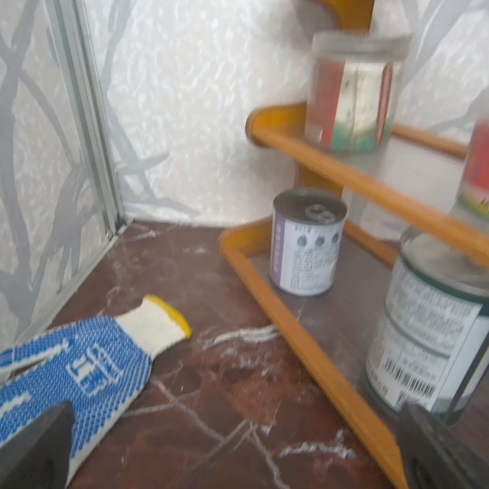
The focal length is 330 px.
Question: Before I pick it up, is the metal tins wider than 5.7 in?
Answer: No

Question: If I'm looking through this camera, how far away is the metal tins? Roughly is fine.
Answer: Around 13 in

